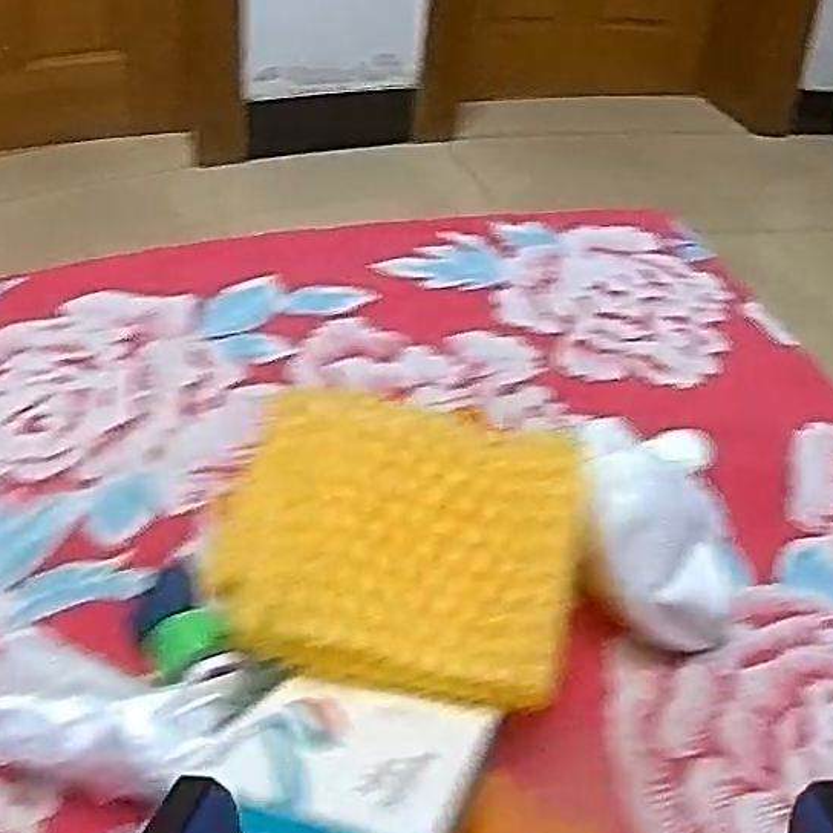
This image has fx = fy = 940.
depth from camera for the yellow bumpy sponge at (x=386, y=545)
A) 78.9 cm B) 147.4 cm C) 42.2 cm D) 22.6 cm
D
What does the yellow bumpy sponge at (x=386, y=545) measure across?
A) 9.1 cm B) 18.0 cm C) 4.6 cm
A
